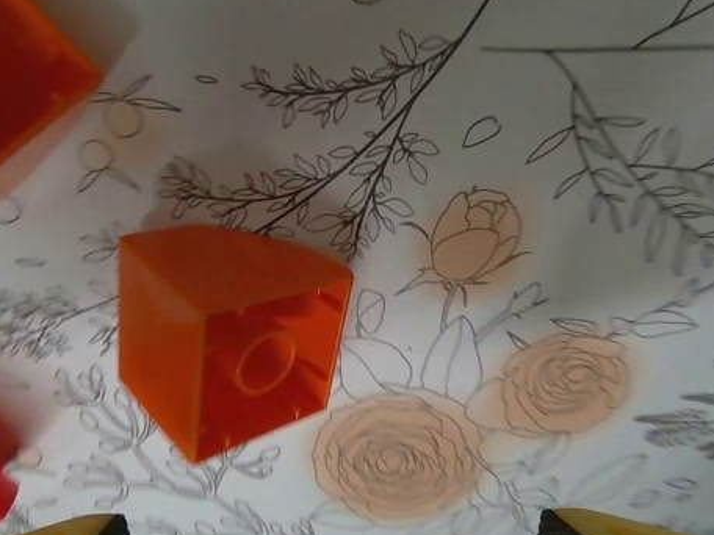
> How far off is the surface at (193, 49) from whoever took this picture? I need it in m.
roughly 0.103m
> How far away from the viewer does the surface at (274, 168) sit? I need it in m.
roughly 0.112m
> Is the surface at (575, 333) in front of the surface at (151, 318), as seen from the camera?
no
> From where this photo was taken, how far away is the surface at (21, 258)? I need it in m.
roughly 0.120m
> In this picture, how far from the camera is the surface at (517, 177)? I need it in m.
roughly 0.112m
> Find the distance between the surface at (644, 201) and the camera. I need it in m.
roughly 0.113m
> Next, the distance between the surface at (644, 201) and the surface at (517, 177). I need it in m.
roughly 0.023m
